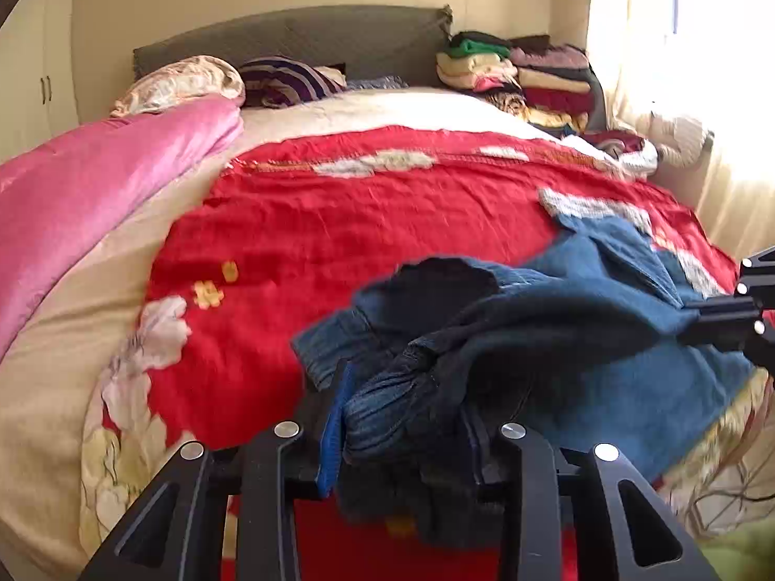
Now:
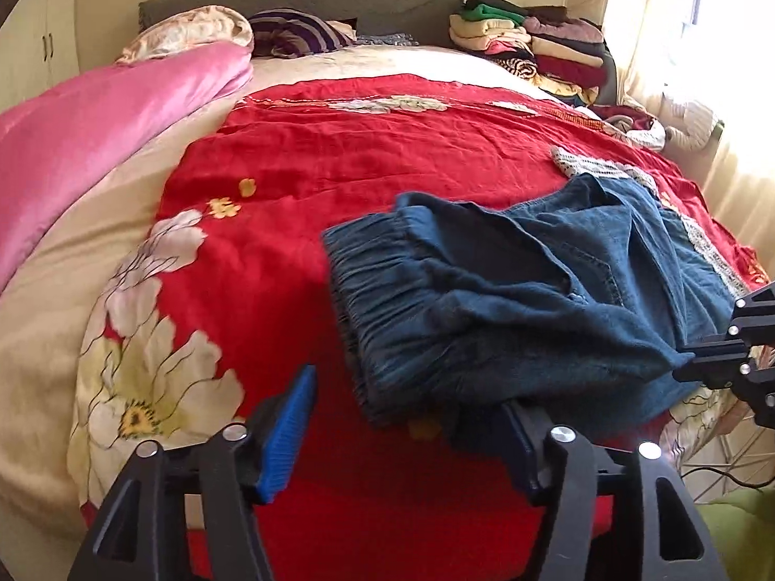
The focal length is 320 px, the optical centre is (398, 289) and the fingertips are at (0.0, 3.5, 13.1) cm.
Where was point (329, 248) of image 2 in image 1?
[300, 353]
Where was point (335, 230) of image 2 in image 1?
[304, 334]
